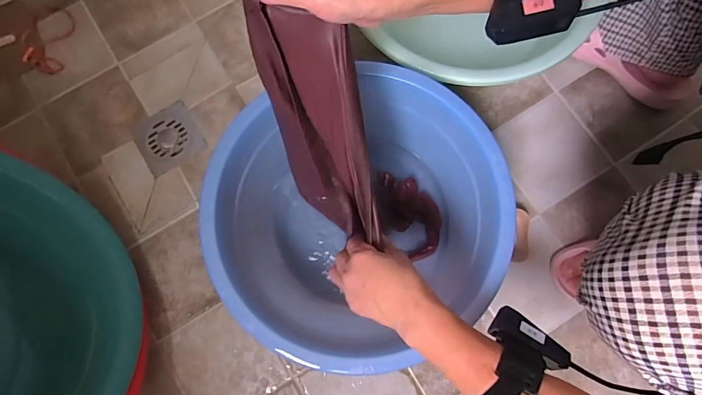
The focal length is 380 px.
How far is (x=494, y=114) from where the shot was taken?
25.22 inches

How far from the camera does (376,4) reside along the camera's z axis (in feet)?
1.018

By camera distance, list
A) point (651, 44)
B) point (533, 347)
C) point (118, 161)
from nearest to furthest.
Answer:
point (533, 347)
point (651, 44)
point (118, 161)

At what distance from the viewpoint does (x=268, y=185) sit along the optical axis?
585 millimetres

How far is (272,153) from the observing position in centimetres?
57.8

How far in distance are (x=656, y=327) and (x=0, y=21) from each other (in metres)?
0.988

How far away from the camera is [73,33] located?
670 millimetres

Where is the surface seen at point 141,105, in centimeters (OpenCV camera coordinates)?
(-35.4, -15.6, 64.9)

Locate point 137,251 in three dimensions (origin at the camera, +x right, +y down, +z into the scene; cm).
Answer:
(-33.6, 8.5, 60.4)

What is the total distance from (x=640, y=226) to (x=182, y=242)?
58.0 centimetres

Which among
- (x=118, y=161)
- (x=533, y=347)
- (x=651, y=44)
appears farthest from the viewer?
(x=118, y=161)

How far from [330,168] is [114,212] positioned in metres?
0.389

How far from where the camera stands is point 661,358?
243mm

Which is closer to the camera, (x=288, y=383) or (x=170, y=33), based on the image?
(x=288, y=383)

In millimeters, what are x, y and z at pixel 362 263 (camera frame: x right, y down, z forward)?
(12, 68, 398)

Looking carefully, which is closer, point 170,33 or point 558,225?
point 558,225

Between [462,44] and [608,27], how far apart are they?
231 millimetres

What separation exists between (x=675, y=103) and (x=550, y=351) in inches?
19.49

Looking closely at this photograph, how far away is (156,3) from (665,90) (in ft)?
2.823

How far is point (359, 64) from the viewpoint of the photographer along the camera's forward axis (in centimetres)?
47.7

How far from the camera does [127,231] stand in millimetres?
609

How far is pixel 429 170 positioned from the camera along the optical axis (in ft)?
1.890
